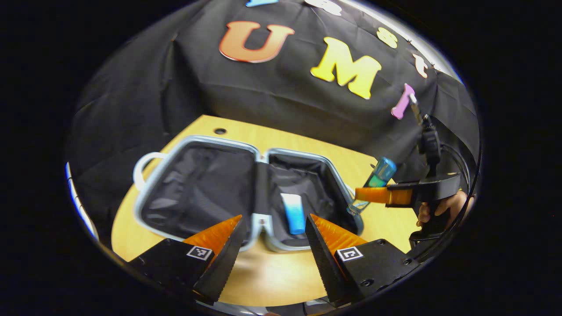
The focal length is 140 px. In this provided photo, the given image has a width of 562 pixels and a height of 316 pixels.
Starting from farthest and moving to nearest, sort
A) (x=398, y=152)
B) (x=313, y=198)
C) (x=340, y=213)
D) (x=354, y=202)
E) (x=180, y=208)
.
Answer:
(x=398, y=152) → (x=313, y=198) → (x=340, y=213) → (x=354, y=202) → (x=180, y=208)

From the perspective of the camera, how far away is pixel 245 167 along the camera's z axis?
12.91 inches

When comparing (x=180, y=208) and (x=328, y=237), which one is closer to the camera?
(x=328, y=237)

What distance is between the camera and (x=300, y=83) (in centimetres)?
53.0

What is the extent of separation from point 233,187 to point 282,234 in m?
0.15

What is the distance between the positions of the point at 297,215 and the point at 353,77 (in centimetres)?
70.4

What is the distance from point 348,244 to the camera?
7.7 cm

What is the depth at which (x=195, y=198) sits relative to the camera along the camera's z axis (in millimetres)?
221

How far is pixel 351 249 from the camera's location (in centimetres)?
6.4

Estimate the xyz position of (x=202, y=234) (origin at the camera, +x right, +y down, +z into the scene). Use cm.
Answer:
(-6.5, 7.0, 9.0)

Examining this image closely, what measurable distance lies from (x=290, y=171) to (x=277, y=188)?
0.09m

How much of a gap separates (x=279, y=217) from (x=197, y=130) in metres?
0.46

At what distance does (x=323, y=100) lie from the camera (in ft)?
1.91

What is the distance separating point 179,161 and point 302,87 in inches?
22.59

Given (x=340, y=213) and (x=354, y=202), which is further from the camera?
(x=340, y=213)

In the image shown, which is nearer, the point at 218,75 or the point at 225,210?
the point at 225,210

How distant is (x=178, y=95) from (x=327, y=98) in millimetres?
731

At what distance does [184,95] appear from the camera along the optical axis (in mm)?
498

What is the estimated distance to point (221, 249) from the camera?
0.245 feet

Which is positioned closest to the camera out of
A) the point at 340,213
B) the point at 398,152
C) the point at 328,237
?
the point at 328,237

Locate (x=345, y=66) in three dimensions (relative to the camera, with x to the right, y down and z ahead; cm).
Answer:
(30.7, -50.3, 46.5)

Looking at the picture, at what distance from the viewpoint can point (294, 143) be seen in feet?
2.00

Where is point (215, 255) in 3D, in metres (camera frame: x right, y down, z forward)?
(-0.043, 0.071, 0.066)
